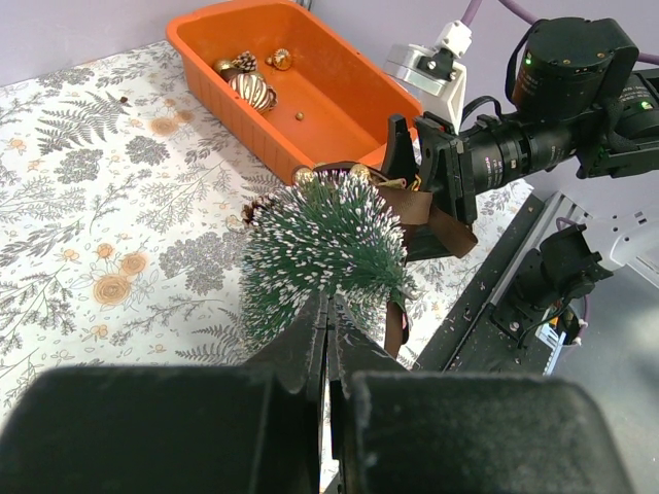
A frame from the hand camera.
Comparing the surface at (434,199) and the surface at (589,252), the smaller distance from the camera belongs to the surface at (434,199).
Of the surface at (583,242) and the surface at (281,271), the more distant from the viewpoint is the surface at (583,242).
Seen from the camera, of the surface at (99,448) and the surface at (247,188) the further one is the surface at (247,188).
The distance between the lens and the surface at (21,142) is 54.1 cm.
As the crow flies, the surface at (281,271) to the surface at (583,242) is 52.8 cm.
